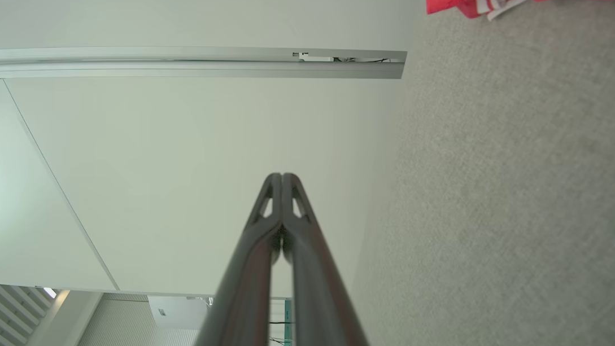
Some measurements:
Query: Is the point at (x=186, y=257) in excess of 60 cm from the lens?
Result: yes
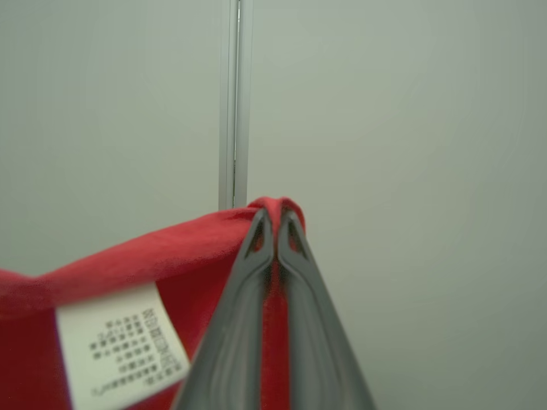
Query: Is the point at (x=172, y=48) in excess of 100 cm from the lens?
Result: no
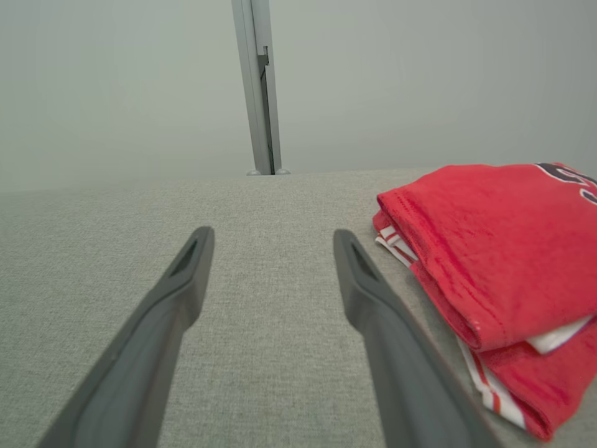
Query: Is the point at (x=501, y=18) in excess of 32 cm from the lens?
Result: yes
